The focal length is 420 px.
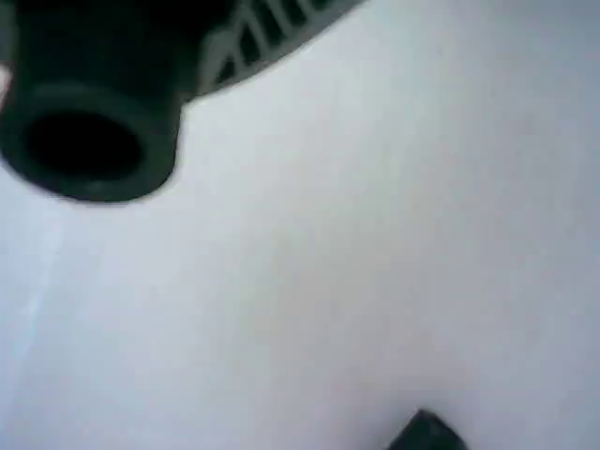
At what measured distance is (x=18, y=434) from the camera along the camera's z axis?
0.801 ft

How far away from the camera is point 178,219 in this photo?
0.916 feet

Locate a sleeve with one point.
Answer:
[89,141]

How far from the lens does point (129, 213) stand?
0.28 m
